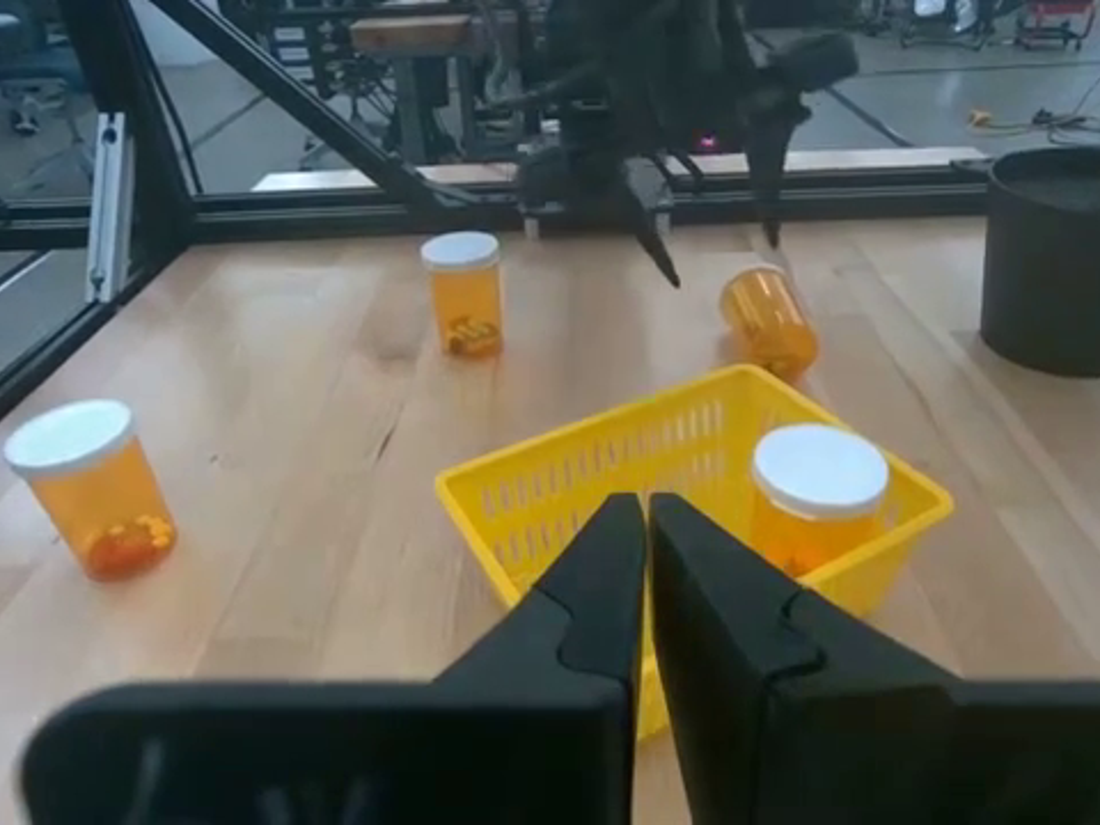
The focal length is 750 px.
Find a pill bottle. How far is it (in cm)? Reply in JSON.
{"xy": [74, 450], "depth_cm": 28.8}
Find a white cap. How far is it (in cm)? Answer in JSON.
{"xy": [819, 468], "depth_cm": 26.1}
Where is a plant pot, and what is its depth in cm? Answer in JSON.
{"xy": [1094, 266], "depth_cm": 37.4}
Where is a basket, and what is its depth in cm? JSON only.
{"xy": [665, 445], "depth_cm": 32.5}
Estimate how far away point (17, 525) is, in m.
0.353
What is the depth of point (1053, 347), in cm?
41.3
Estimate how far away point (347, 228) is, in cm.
63.5
